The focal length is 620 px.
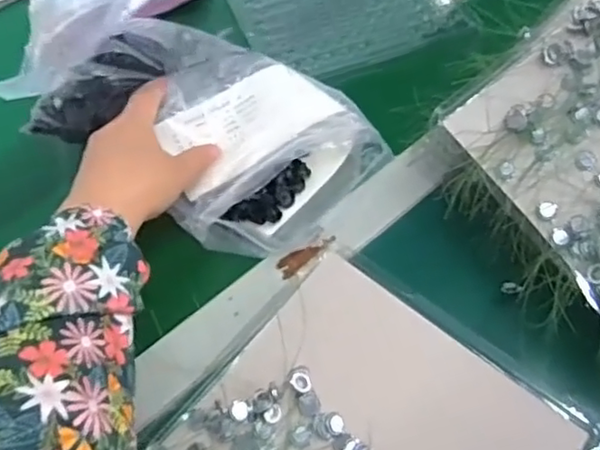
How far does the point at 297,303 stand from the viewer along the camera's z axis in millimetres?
401

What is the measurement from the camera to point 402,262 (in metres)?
0.450

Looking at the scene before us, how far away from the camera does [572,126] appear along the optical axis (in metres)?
0.385

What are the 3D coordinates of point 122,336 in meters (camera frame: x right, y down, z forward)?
(-0.090, 0.057, 0.325)

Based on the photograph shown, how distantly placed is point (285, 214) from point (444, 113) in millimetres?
139

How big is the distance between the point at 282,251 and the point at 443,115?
0.147 meters

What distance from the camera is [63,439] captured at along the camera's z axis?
0.264 meters

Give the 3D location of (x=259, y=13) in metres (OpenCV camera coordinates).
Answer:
(-0.037, -0.207, 0.603)

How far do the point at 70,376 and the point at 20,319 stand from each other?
3.5cm

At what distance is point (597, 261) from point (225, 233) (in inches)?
9.67

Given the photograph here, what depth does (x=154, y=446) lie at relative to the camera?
35.9 centimetres

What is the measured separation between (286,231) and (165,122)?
0.419 feet

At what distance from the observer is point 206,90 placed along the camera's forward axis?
0.491 metres

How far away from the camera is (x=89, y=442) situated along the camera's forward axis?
27.4 cm

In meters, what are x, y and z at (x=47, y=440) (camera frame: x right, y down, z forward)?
(-0.100, 0.086, 0.259)

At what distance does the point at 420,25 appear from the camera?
0.582 meters

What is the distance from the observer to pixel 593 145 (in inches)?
14.76

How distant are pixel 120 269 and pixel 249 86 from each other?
22.0cm
